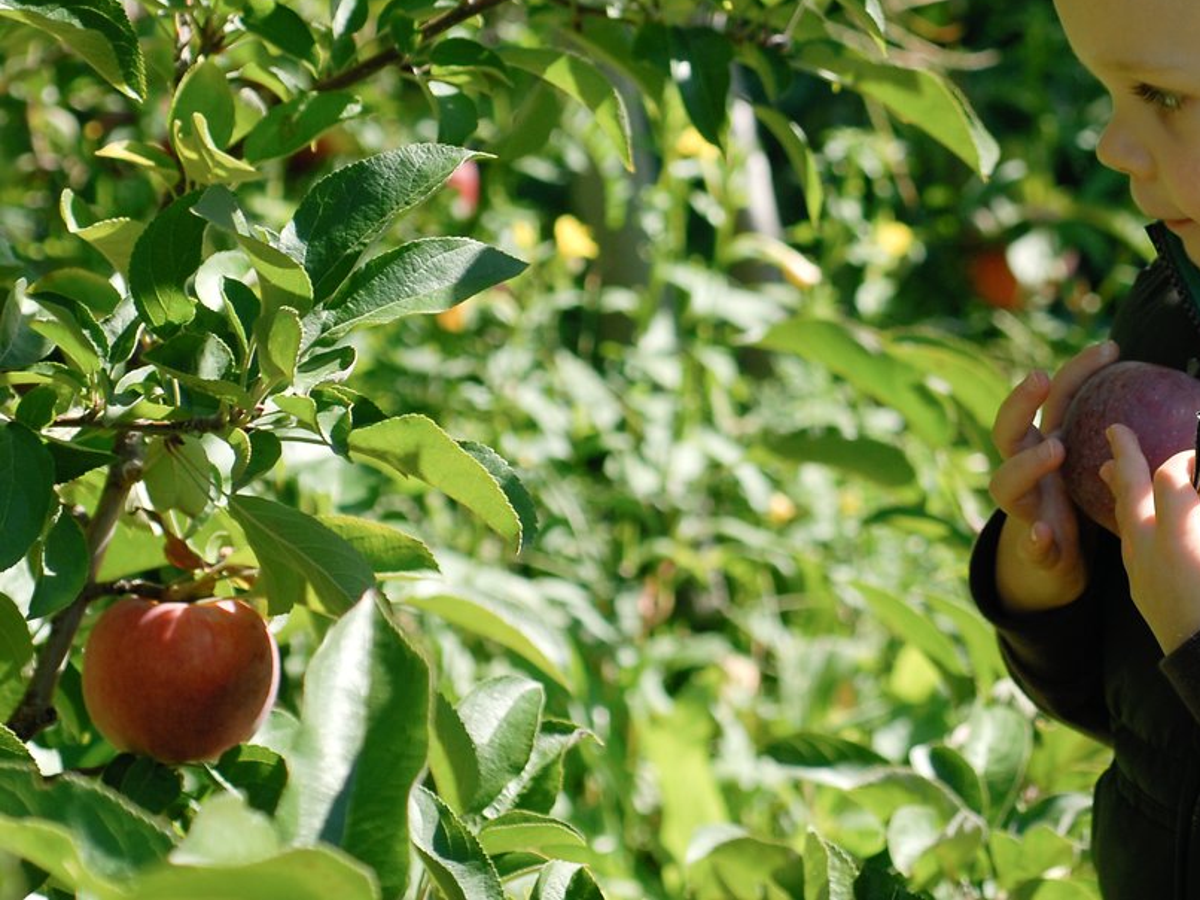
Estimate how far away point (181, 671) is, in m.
2.112
